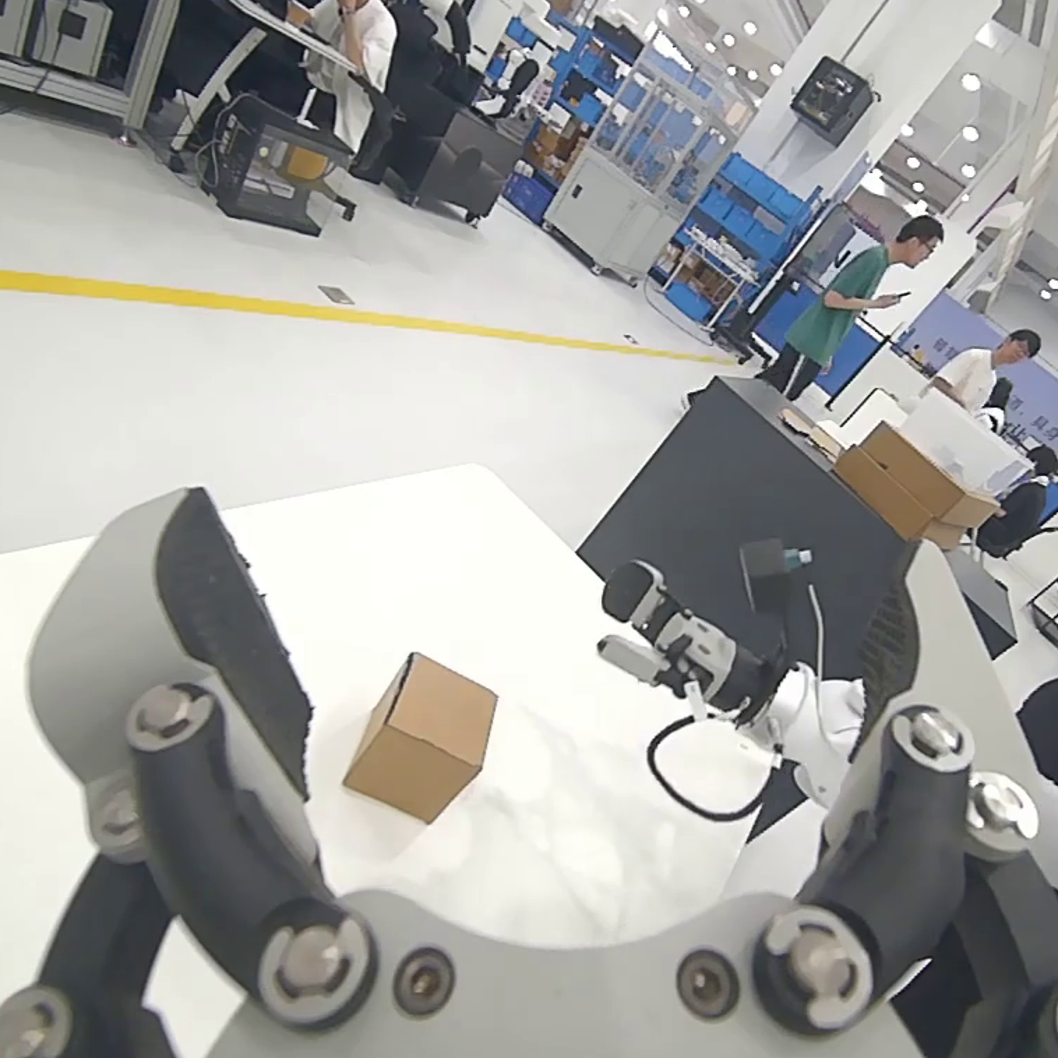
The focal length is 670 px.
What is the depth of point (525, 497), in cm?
244.5
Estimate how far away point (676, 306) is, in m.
6.462
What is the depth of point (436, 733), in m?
0.497
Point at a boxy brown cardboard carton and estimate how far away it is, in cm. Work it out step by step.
Location: (423, 744)
Opposite edges: (397, 807), (456, 673)
Size in the image = √((456 − 397)² + (807 − 673)²) = 146 px
True size ≈ 11.2 cm
Distance = focal length × true size ÷ size in the image = 670 × 11.2 ÷ 146 = 51.4 cm
